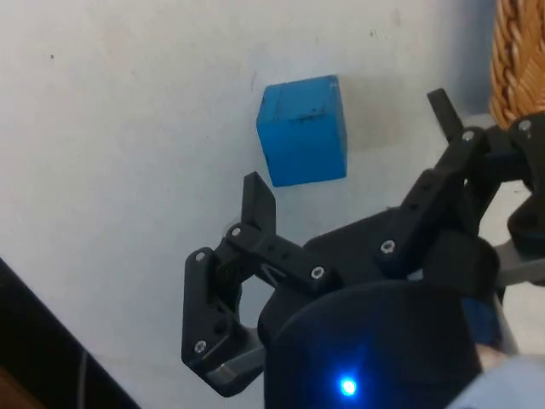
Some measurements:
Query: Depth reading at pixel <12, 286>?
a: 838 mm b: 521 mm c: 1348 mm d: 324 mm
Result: b
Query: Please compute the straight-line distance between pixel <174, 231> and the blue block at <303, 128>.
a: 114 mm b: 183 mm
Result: b
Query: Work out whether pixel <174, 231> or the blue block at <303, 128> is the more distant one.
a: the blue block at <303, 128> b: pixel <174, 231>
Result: b
